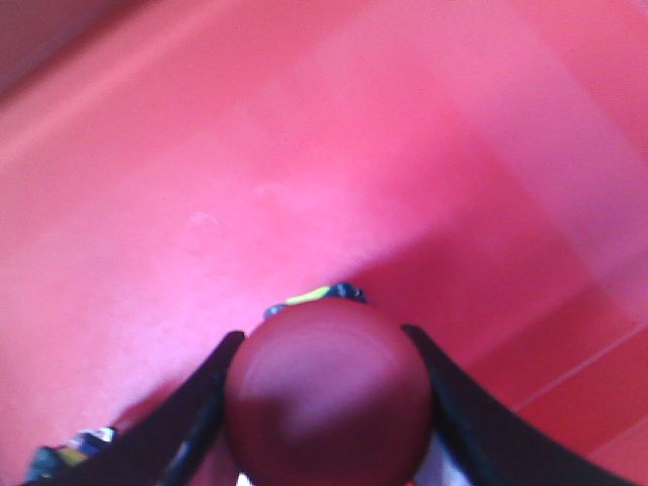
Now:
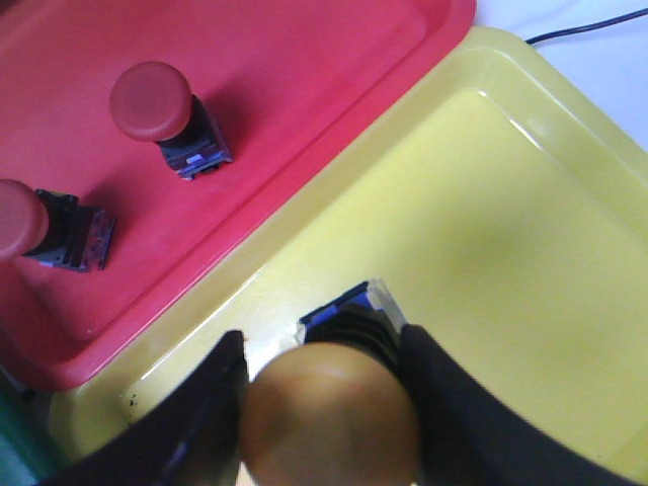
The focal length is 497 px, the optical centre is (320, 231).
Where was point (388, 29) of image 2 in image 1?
out of view
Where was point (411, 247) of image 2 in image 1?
out of view
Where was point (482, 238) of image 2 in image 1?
out of view
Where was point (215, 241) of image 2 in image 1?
out of view
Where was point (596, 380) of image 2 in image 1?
out of view
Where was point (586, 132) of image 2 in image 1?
out of view
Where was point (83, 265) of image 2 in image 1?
out of view
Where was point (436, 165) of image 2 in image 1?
out of view
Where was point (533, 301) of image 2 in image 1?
out of view
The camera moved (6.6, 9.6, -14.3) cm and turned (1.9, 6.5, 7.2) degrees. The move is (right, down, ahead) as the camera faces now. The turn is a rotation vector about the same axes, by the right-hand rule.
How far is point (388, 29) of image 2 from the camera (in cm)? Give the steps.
Match in image 1: out of view, so can't triangulate
Estimated depth ≈ 31.5 cm
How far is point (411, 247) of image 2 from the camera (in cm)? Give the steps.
Match in image 1: out of view, so can't triangulate
Estimated depth ≈ 29.0 cm
